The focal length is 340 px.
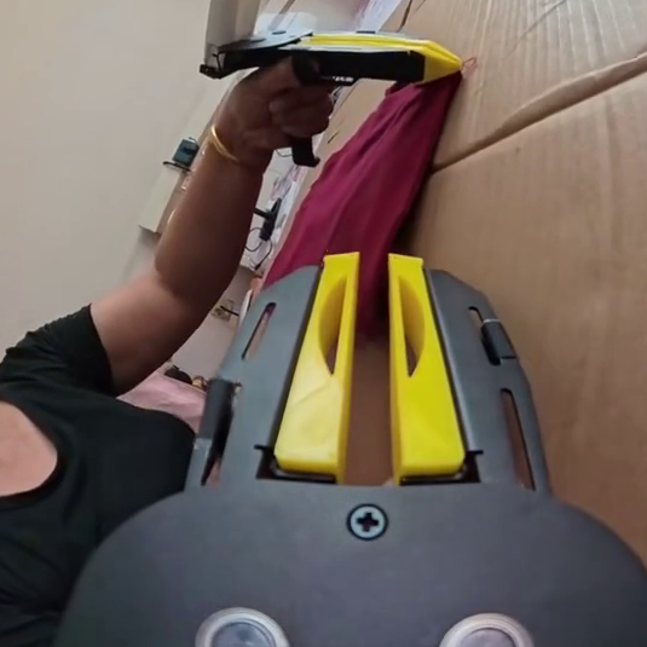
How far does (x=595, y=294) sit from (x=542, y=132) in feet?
0.434

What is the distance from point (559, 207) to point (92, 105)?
3.072 metres

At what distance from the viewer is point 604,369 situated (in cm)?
12.2

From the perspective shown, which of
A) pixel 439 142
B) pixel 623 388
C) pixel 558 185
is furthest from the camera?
pixel 439 142

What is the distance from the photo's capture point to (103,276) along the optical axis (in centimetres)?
213.1

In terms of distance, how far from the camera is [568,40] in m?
0.155

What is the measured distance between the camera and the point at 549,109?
0.174 metres

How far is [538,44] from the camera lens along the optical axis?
18.8cm

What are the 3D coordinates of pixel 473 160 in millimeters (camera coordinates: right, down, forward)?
(131, -141, 254)

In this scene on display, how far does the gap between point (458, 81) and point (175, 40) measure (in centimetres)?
301.0

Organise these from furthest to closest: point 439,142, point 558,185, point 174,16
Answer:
point 174,16 → point 439,142 → point 558,185

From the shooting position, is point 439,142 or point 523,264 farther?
point 439,142

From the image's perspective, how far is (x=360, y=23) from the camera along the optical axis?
1.860 m

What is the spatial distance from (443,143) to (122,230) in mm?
2433

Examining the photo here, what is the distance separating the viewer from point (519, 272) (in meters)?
0.185

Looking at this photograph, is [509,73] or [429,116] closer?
[509,73]

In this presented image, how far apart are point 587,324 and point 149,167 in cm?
267.3

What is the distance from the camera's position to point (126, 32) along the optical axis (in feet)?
6.260

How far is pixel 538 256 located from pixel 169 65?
3059mm

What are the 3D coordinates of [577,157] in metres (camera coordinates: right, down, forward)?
(0.153, -0.094, 0.150)

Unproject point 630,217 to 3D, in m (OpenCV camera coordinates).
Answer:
(0.149, -0.045, 0.116)

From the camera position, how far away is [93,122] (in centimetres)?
197.0

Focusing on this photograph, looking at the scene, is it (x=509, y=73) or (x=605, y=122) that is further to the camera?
(x=509, y=73)
